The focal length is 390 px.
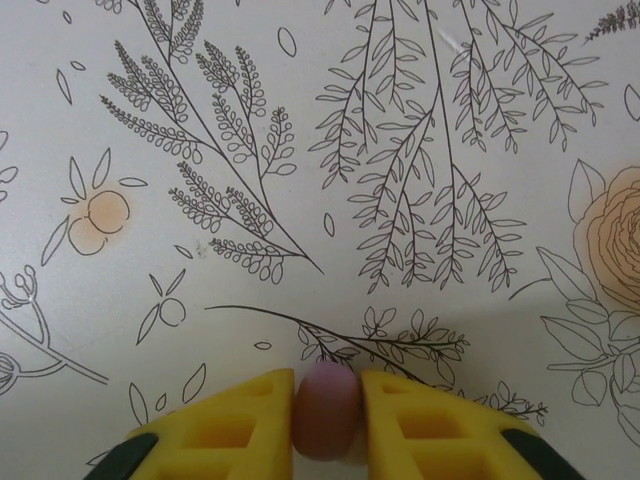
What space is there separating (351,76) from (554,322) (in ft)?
0.265

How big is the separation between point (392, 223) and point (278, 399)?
4.9 centimetres

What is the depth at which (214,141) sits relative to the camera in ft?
0.319

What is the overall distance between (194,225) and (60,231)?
0.109 ft

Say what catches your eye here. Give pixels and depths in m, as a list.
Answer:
- flowered tabletop (330, 150): 0.098 m

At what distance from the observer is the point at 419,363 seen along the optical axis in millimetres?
97

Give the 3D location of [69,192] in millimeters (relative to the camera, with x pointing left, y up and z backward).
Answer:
(63, 12, -96)

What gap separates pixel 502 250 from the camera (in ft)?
0.322

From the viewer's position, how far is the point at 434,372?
9.7 centimetres

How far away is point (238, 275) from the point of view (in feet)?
0.316

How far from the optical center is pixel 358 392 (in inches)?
3.48

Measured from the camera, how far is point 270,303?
0.096 m

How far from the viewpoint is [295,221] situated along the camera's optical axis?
3.82 inches

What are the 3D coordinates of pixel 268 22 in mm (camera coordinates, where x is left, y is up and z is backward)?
(14, 55, -98)

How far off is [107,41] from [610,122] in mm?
130
